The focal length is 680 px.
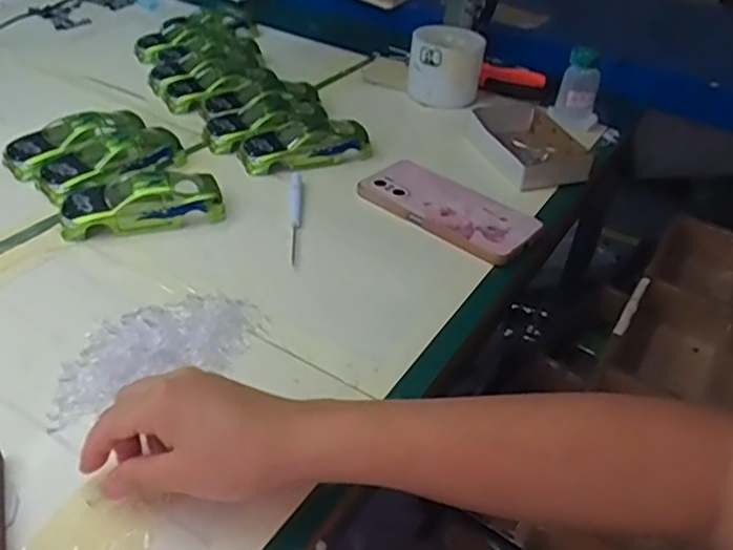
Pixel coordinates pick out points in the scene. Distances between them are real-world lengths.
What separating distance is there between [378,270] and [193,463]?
0.251m

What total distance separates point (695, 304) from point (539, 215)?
17.6cm

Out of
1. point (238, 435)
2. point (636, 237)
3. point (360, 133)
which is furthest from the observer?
point (636, 237)

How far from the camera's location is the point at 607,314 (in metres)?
0.686

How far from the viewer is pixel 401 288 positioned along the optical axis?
0.535 meters

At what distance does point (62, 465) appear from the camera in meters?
0.375

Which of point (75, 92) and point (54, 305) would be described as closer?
point (54, 305)

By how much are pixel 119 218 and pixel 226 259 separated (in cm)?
9.1

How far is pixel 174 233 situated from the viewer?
1.822 ft

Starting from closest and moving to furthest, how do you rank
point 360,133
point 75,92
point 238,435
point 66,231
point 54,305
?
point 238,435 → point 54,305 → point 66,231 → point 360,133 → point 75,92

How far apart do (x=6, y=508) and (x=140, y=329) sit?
0.137m

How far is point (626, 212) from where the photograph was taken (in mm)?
1808

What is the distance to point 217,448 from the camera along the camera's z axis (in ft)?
1.088

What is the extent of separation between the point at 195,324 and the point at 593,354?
0.377m

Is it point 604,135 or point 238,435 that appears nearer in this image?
point 238,435

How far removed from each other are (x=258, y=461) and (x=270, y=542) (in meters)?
0.047

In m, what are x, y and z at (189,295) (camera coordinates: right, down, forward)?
(-0.129, 0.015, 0.494)

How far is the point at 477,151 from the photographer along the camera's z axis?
0.695 m

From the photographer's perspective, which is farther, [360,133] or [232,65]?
[232,65]

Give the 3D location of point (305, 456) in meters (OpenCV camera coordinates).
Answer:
(-0.030, 0.089, 0.333)

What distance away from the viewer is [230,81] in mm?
757

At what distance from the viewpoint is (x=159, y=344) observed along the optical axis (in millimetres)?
445

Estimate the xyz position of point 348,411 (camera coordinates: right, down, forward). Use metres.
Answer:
(-0.009, 0.070, 0.347)
